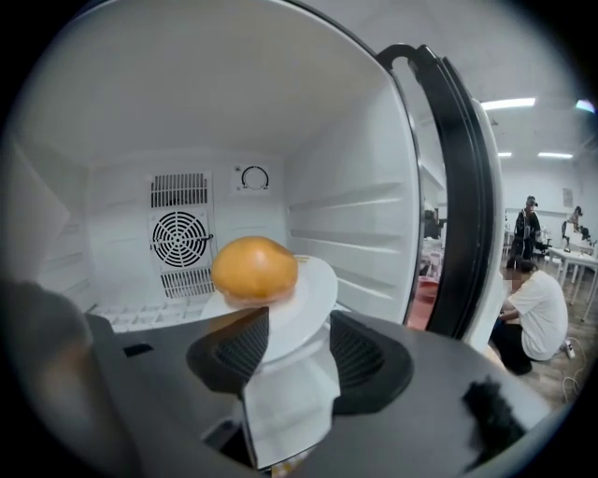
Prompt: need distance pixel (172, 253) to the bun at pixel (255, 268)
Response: About 6.3 inches apart.

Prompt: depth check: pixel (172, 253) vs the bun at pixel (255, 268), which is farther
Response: Pixel (172, 253) sits farther back.

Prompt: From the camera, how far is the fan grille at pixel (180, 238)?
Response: That's 6.5 inches.

